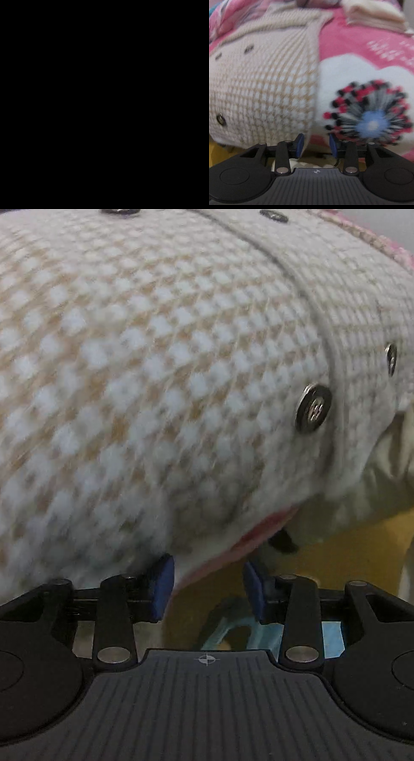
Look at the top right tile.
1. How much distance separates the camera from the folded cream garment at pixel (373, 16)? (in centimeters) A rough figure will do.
26
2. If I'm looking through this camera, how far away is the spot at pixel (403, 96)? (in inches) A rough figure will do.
5
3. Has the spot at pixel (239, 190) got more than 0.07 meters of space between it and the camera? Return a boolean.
false
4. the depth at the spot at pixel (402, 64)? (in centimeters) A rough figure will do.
17
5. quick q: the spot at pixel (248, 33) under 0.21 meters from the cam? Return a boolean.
false
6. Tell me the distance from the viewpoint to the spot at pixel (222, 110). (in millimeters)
175
